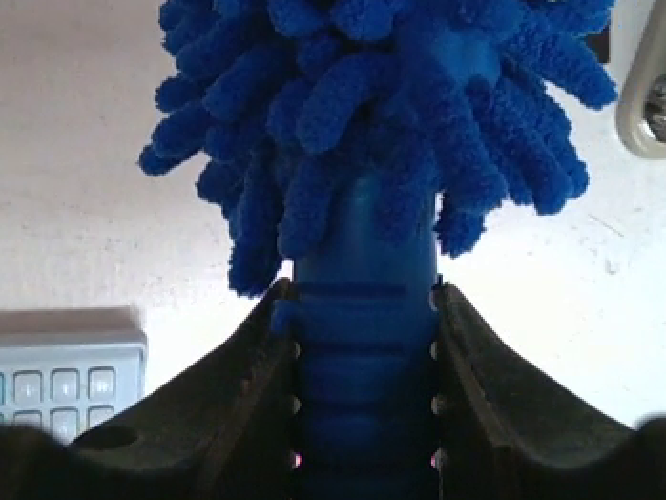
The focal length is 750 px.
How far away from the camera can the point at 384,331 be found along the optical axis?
117 millimetres

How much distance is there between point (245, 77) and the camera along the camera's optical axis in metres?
0.118

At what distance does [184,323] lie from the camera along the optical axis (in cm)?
26.1

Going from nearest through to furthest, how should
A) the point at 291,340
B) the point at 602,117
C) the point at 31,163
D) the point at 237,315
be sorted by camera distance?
the point at 291,340 → the point at 31,163 → the point at 237,315 → the point at 602,117

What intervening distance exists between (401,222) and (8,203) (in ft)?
0.546

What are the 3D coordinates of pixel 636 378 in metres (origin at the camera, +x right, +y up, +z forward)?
(0.135, -0.057, 0.329)

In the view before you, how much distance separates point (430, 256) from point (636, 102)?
0.684ft

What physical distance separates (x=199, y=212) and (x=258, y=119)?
0.448ft

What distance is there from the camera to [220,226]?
0.257m

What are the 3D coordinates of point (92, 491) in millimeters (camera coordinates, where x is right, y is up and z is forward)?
(-13, -13, 43)

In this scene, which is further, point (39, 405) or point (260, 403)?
point (39, 405)

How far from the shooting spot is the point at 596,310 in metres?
0.313

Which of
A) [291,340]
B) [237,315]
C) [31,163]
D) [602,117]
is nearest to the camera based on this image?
[291,340]

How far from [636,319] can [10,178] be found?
0.829 feet

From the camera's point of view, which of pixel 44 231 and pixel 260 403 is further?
pixel 44 231

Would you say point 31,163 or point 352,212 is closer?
point 352,212

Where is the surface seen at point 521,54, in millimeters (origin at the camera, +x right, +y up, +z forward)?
(29, 30, 113)

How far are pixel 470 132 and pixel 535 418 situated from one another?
0.142 feet

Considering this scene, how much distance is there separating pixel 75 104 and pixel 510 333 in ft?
0.604

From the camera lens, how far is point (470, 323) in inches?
4.69

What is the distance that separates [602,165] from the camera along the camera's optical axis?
11.76 inches

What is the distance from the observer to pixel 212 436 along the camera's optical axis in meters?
0.077

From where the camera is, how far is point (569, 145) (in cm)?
11.7
